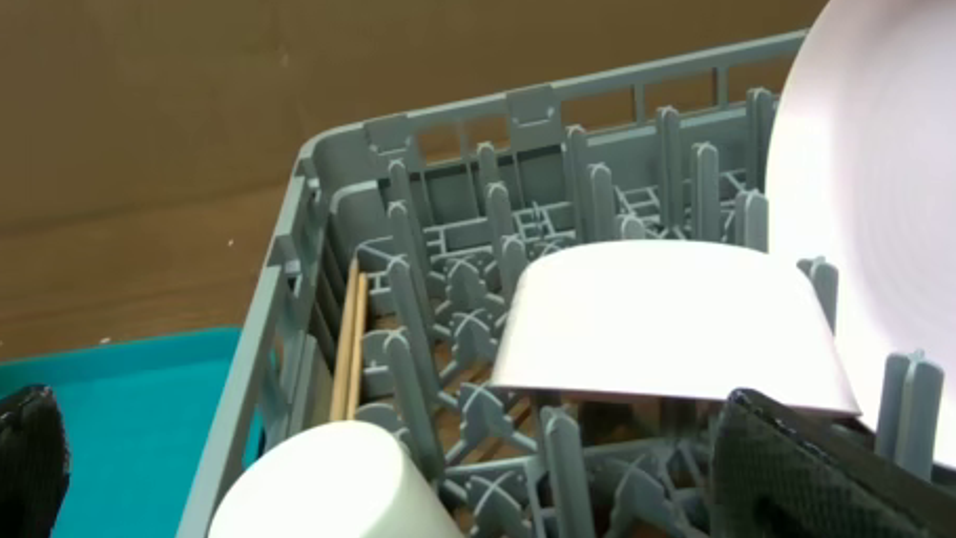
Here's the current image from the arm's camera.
From the fingertips, the distance to the thin wooden stick located at x=362, y=291 comes to 320 mm.
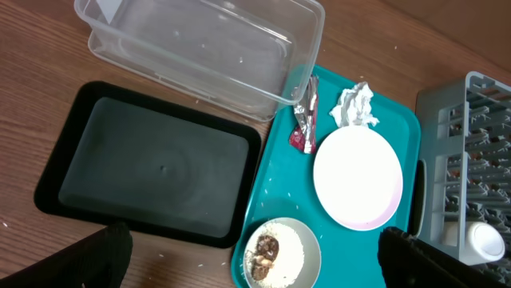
From the fingertips, the distance to the small white bowl located at x=309, y=273 comes to 351 mm.
